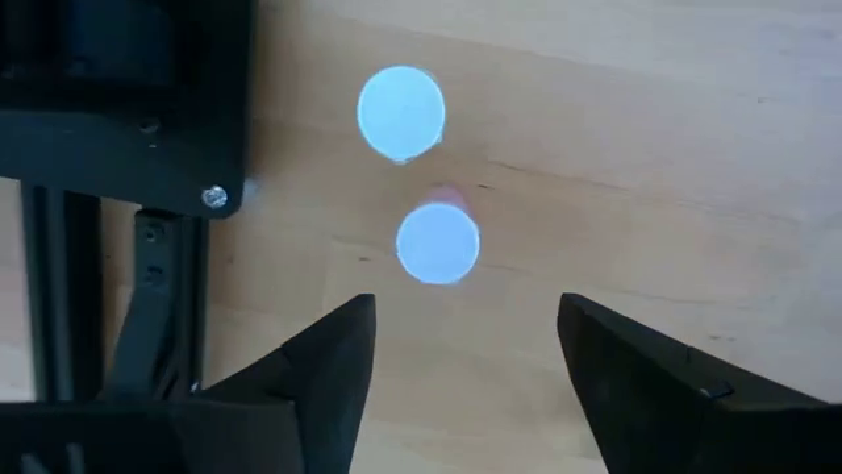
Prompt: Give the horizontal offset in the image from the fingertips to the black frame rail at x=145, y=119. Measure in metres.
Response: My estimate is 0.12 metres to the left.

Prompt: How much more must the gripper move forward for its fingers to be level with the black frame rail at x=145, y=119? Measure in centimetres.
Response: 7 centimetres more.

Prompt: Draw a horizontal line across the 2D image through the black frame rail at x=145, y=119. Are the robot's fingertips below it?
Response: Yes.

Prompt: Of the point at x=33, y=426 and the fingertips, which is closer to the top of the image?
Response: The fingertips are closer to the top edge than the point at x=33, y=426.

